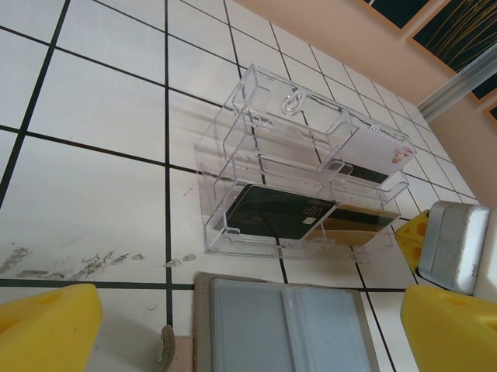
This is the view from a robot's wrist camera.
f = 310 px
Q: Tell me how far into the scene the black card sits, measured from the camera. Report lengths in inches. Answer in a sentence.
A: That's 9.3 inches.
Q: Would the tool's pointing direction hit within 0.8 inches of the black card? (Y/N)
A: N
